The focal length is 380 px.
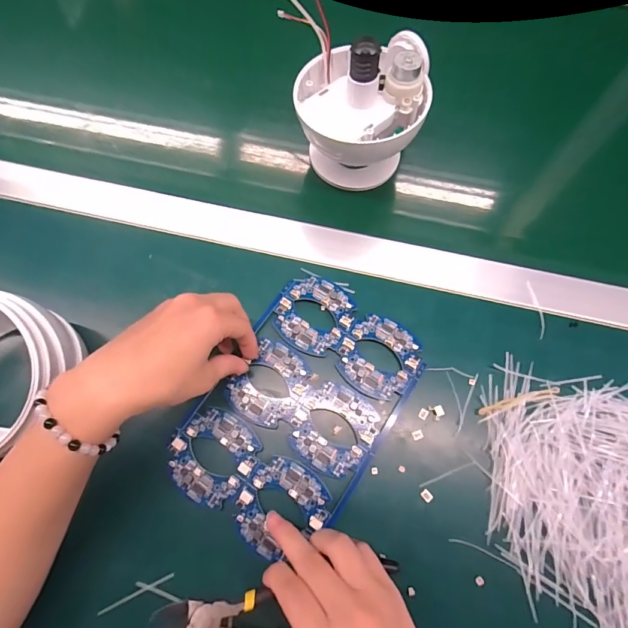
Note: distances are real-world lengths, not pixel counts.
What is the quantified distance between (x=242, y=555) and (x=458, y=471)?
17.0cm

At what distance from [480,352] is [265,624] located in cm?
25.8

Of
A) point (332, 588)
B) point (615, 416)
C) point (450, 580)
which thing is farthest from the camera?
point (615, 416)

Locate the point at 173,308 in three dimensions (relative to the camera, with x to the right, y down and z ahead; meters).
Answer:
(-0.089, -0.004, 0.240)

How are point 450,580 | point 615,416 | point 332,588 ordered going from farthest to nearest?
point 615,416 > point 450,580 > point 332,588

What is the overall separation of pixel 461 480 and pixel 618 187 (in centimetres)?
68.0

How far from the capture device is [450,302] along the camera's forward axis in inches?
13.25

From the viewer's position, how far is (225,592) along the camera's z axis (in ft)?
0.840

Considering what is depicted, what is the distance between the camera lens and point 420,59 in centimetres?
30.8

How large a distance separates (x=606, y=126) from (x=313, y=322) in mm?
727

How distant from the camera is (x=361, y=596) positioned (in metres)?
0.215

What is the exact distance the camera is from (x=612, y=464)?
28.7cm

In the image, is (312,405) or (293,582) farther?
(312,405)

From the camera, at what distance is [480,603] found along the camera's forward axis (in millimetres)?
262

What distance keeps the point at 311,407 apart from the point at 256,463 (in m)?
0.059

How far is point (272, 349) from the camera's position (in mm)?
316

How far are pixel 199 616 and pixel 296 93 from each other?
0.395 metres

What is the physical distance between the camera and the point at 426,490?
0.939 feet

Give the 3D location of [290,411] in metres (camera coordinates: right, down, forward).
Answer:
(-0.019, 0.077, 0.300)

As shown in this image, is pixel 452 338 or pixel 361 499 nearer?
pixel 361 499

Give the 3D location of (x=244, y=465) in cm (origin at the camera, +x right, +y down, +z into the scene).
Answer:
(-5.2, 11.3, 28.1)

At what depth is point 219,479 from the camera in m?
0.284

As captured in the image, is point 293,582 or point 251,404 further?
point 251,404
